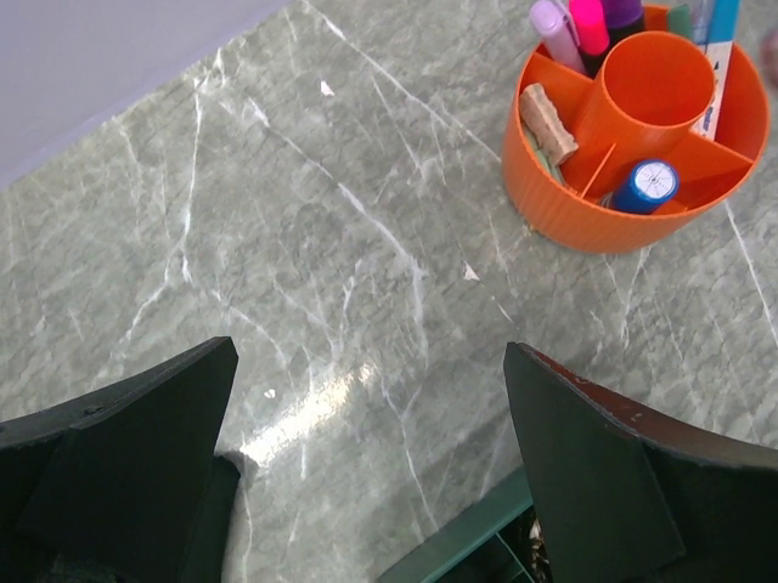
Question: Could you work out how far sideways the hand needs to shift to line up with the pink marker at <585, 17>? Reply in plain English.
Answer: Should be 0.118 meters right.

Question: Can you see if the orange pot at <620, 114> is left of the fingertips? (yes/no)
Answer: No.

Question: Along the gripper's forward direction, how far do the fingertips have left to the pink marker at <585, 17>? Reply in plain English.
Answer: Approximately 0.217 meters.

Question: What is the depth gap between the gripper fingertips and the orange pot, along the approach direction only? Reply in plain English.
Answer: Close to 0.166 meters.

